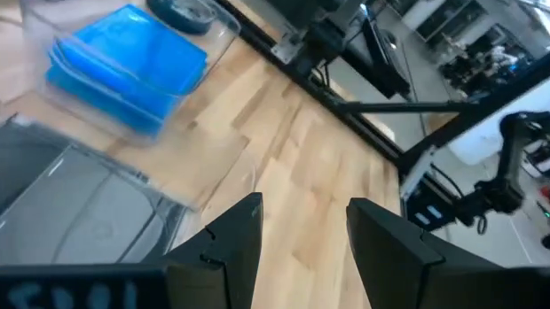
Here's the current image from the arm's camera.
[request] Depth check: is the spot at pixel (53, 258) in front of the spot at pixel (40, 79) from the camera's point of view?
[reply] yep
[request] What's the depth to the spot at pixel (239, 220)? (Unit: centimeters)
[reply] 8.0cm
[request] closer one? the spot at pixel (359, 296) / the spot at pixel (242, 239)
[reply] the spot at pixel (242, 239)
[request] Range to the spot at pixel (430, 216)? (Unit: centimeters)
[reply] 76.3cm
[request] Can you tell how far the spot at pixel (179, 11) is from the camera? (Unit: centimeters)
[reply] 55.0cm
